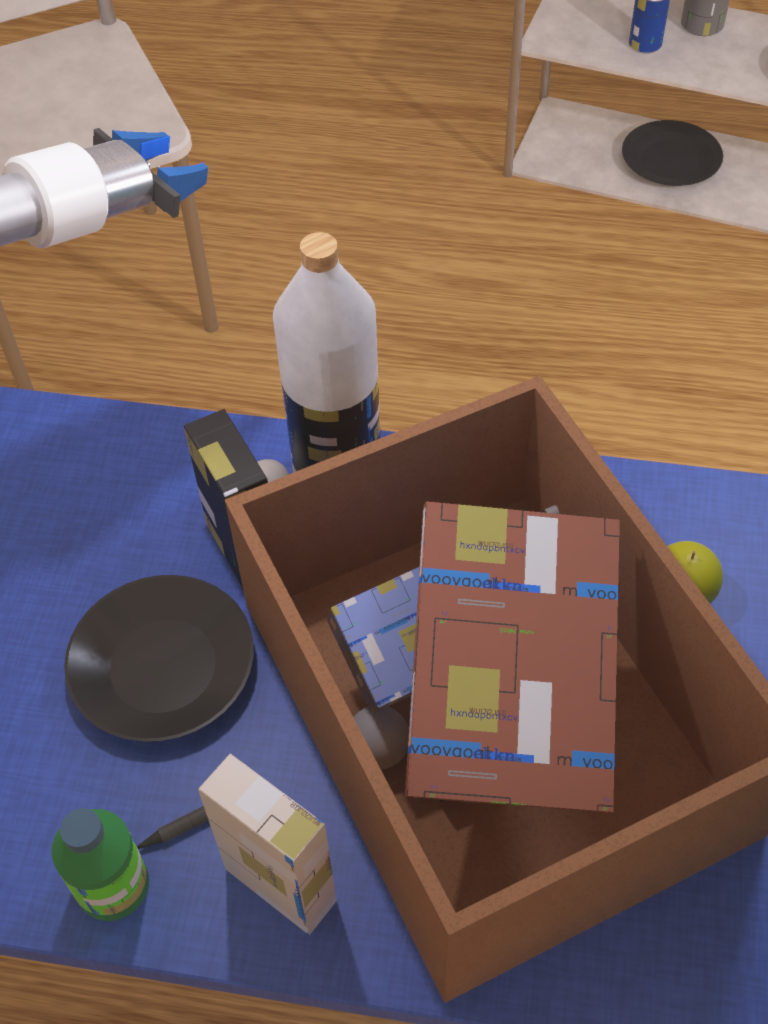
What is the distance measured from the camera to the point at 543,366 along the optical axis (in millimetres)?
2504

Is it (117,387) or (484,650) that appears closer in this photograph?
(484,650)

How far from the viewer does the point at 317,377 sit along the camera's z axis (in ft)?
3.636

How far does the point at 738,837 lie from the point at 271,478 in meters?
0.533

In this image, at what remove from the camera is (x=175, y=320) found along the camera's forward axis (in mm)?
2596

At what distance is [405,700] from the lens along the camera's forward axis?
1.148m

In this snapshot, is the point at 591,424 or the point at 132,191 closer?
the point at 132,191

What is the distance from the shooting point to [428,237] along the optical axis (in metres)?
2.718

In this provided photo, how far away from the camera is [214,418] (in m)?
1.143

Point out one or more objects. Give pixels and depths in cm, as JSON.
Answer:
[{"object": "bottle", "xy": [326, 357], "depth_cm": 108.7}, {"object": "box", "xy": [270, 843], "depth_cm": 90.6}]

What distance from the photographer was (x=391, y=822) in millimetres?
908

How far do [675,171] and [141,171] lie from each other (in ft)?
6.743

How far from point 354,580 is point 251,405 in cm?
129.0

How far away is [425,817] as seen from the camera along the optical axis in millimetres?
1085

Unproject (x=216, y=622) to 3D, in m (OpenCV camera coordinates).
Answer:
(-0.154, 0.101, 1.189)

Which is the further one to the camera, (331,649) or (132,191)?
(331,649)

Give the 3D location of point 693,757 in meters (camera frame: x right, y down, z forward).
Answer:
(0.265, 0.211, 1.111)

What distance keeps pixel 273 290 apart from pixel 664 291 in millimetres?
791
